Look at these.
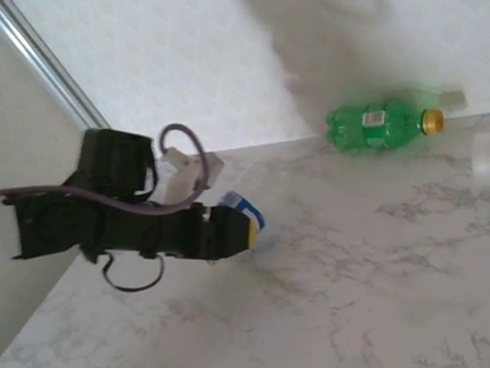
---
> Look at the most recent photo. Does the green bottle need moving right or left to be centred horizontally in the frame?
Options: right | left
left
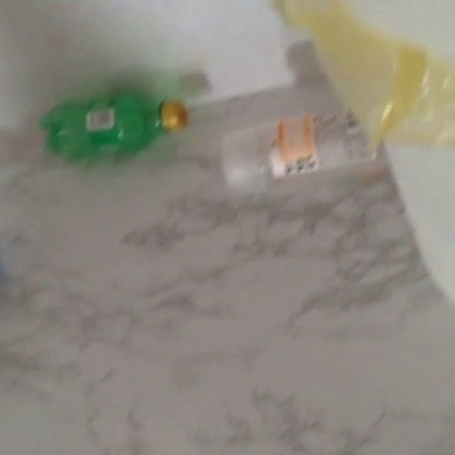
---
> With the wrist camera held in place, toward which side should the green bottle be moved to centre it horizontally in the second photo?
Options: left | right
right
